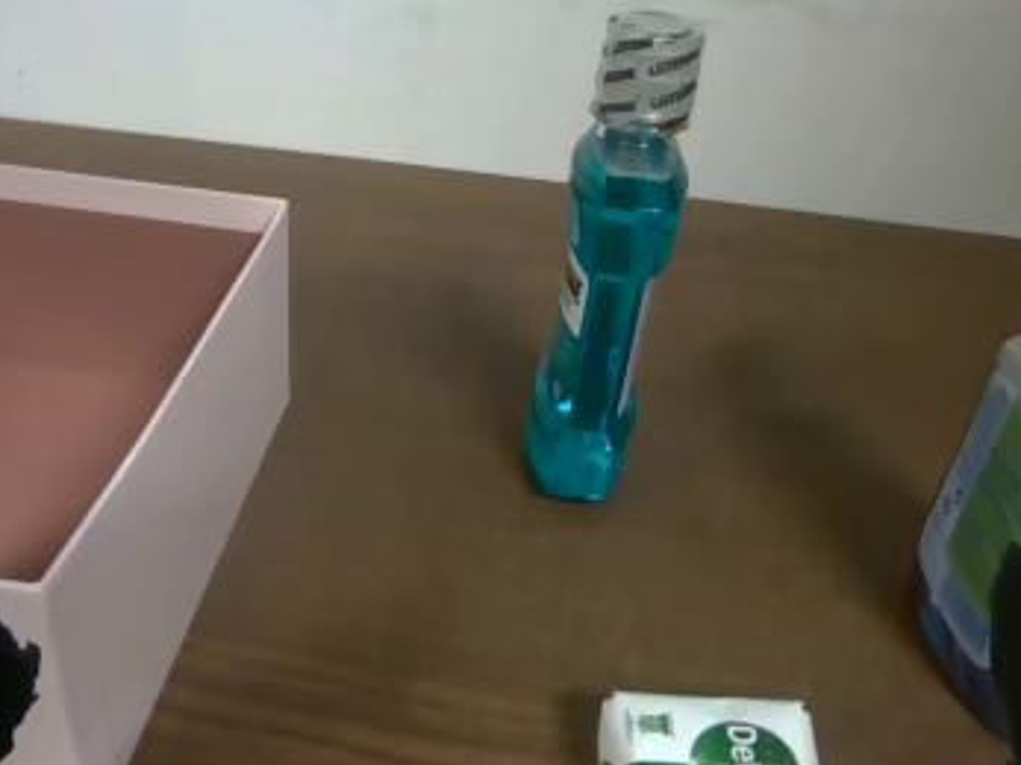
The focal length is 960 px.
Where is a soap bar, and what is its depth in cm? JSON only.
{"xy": [684, 745], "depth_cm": 24.1}
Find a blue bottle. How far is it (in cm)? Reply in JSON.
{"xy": [625, 166], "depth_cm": 29.9}
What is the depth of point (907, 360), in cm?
47.3
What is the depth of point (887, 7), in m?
0.56
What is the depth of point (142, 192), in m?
0.36
